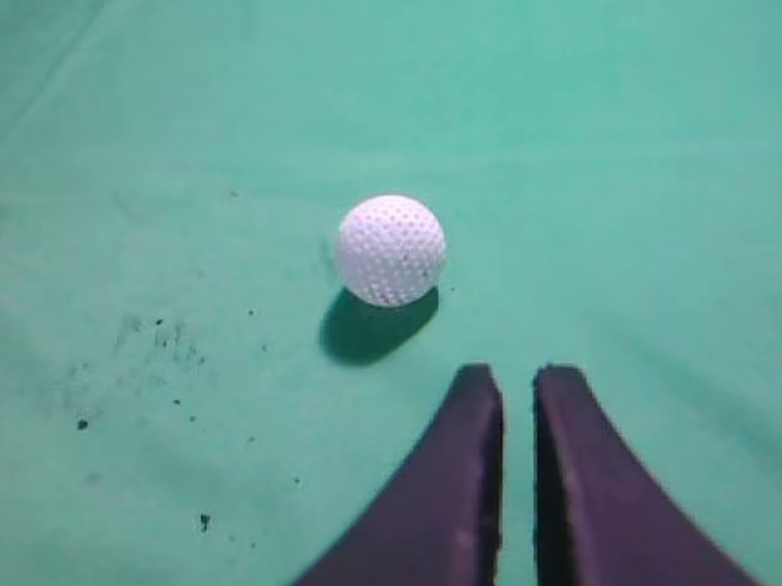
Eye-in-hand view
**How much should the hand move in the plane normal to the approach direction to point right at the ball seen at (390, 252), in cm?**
Left 3.8 centimeters and down 8.0 centimeters

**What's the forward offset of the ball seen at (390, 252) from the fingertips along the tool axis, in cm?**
About 16.9 centimeters

